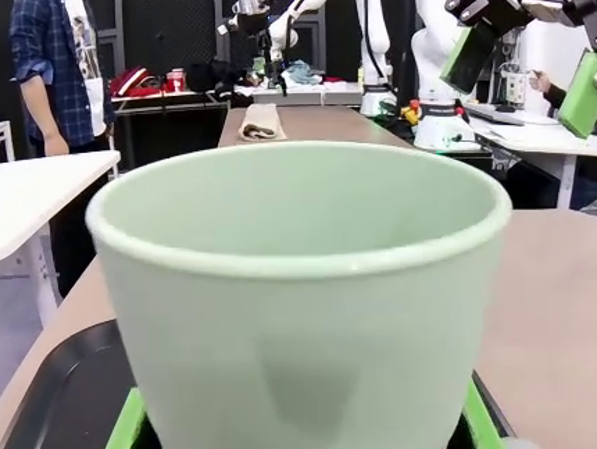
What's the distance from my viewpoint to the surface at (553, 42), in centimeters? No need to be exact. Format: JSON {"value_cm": 337}
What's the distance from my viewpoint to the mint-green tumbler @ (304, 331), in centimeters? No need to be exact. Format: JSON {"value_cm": 7}
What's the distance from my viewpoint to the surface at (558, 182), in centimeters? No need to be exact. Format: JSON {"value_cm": 169}
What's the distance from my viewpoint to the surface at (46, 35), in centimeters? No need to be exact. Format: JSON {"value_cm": 157}
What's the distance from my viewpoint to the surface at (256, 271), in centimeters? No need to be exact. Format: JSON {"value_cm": 6}
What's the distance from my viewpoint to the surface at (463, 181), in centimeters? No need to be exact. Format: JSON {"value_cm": 11}
